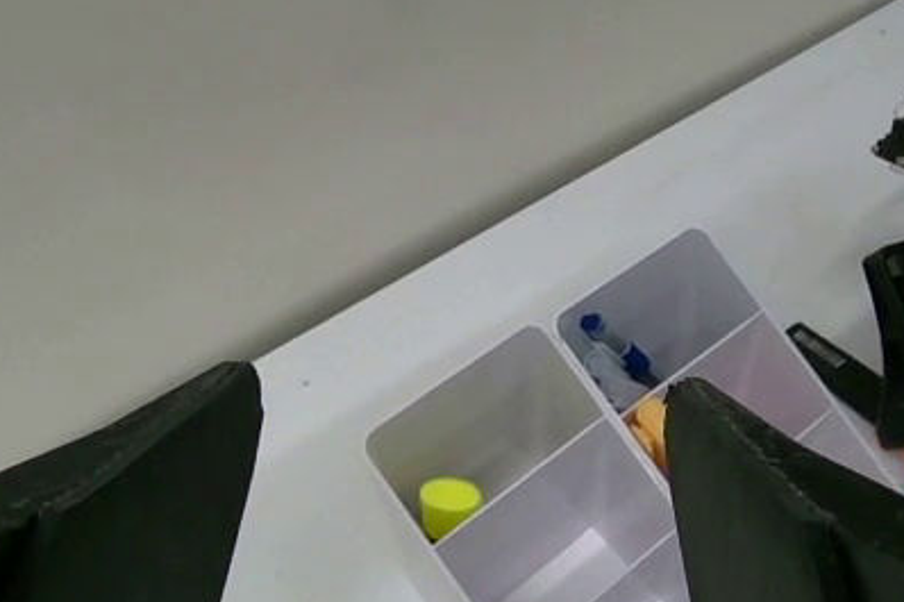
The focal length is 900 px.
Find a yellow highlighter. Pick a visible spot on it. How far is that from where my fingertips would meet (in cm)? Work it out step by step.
Where the fingertips would meet: at (456, 392), depth ≈ 14.9 cm
Yellow highlighter: at (450, 500), depth ≈ 36.6 cm
Ahead = object depth - fingertip depth = 36.6 - 14.9 = 21.7 cm
Right of the fingertips ≈ -1.1 cm
Down from the fingertips ≈ 6.9 cm
Total distance = √(ahead² + right² + down²) = √(21.7² + (-1.1)² + 6.9²) = 22.8 cm
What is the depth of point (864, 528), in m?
0.082
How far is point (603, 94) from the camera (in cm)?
60.1
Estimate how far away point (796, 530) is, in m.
0.084
